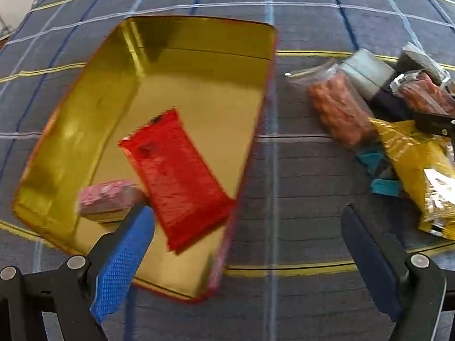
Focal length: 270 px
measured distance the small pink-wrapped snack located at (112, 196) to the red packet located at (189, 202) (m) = 0.057
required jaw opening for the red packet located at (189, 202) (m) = 0.051
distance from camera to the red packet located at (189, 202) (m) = 0.186
